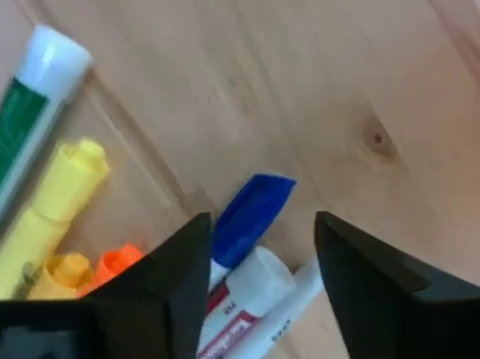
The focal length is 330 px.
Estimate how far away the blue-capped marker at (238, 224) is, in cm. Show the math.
Actual size ≈ 1.5 cm
Opposite edges: (223, 213), (257, 239)
Size in the image = √((257 − 223)² + (239 − 213)²) = 43 px
Distance from the camera = focal length × actual size / size in the image = 330 × 1.5 / 43 = 11.5 cm
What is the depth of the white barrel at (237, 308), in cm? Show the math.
Actual size ≈ 1.7 cm
Opposite edges: (217, 288), (252, 323)
Size in the image = √((252 − 217)² + (323 − 288)²) = 49 px
Distance from the camera = focal length × actual size / size in the image = 330 × 1.7 / 49 = 11.4 cm
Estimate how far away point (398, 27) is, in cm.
10.8
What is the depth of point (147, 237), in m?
0.126
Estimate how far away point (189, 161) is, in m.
0.121
